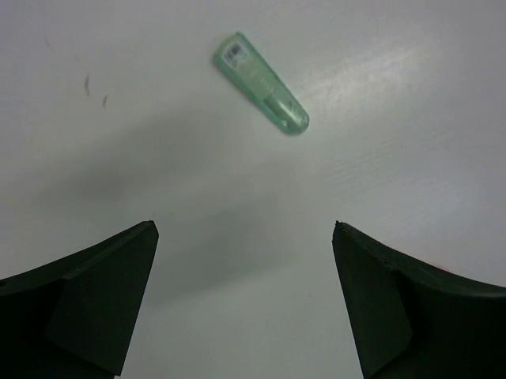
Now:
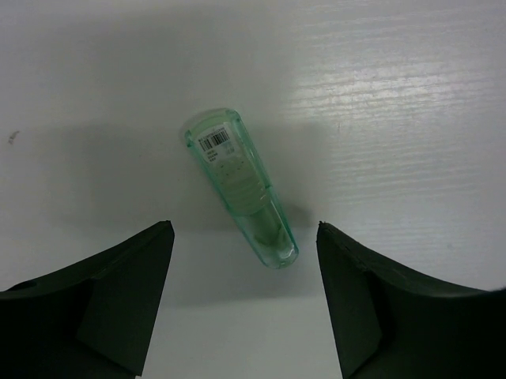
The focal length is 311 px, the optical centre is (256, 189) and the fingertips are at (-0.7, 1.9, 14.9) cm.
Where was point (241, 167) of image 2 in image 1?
[255, 66]
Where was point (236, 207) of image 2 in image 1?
[258, 94]
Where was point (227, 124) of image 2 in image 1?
[238, 40]
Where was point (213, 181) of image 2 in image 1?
[239, 81]
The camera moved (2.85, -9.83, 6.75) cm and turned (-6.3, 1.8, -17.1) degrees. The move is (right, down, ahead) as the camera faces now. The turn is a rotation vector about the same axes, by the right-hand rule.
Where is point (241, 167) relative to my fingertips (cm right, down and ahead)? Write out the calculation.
Same point in image 1: (255, 66)
Lens distortion: small
Corrected for the turn = (255, 66) rotated by (6.3, -1.8, 17.1) degrees = (288, 29)
Parallax in y = 29 − 167 = -138 px
Pixels from centre = 29 − 189 = -160 px
Depth = (focal length × move down − pixels from centre × move ahead) / parallax = (311 × (-9.83) − (-160) × 6.75) / (-138) = (-3057.13 − (-1080)) / (-138) = -1977.13 / (-138) = 14.3 cm
Right of the camera = (x − centre x) × depth / focal length = (241 − 256) × 14.3 / 311 = -0.7 cm
Down from the camera = (y − centre y) × depth / focal length = (167 − 189) × 14.3 / 311 = -1.0 cm
From the fingertips = (right, down, depth) − fingertips = (-0.7, -1.0, 14.3) − (-0.7, 1.9, 14.9) = (0.0, -2.9, -0.6) cm
Would closing now pinch that exact spot? no
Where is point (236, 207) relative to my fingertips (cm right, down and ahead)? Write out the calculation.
Same point in image 1: (258, 94)
Lens distortion: small
Corrected for the turn = (258, 94) rotated by (6.3, -1.8, 17.1) degrees = (282, 59)
Parallax in y = 59 − 207 = -148 px
Pixels from centre = 59 − 189 = -130 px
Depth = (focal length × move down − pixels from centre × move ahead) / parallax = (311 × (-9.83) − (-130) × 6.75) / (-148) = (-3057.13 − (-877.5)) / (-148) = -2179.63 / (-148) = 14.7 cm
Right of the camera = (x − centre x) × depth / focal length = (236 − 256) × 14.7 / 311 = -0.9 cm
Down from the camera = (y − centre y) × depth / focal length = (207 − 189) × 14.7 / 311 = 0.9 cm
From the fingertips = (right, down, depth) − fingertips = (-0.9, 0.9, 14.7) − (-0.7, 1.9, 14.9) = (-0.2, -1.0, -0.2) cm
Would closing now pinch that exact spot? maybe
